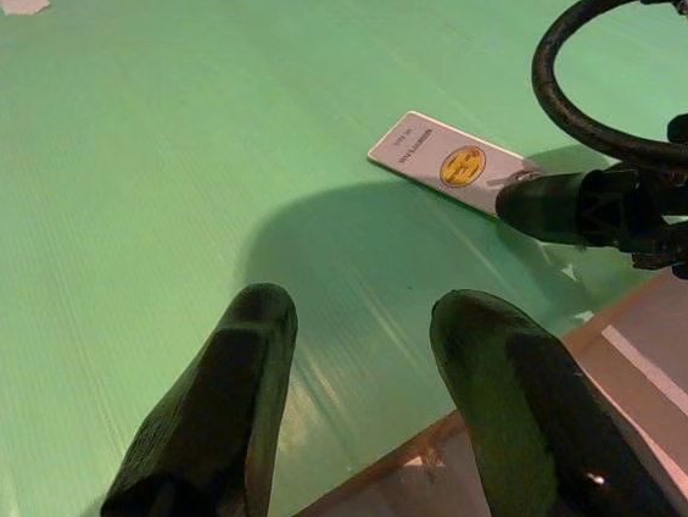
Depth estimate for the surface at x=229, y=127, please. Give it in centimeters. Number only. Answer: 27.8
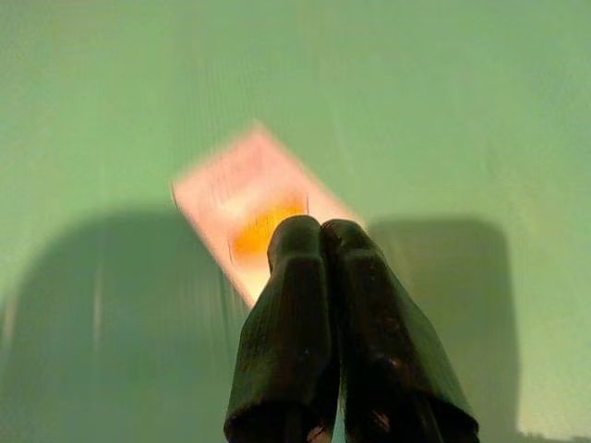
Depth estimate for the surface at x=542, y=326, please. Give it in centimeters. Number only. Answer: 11.0
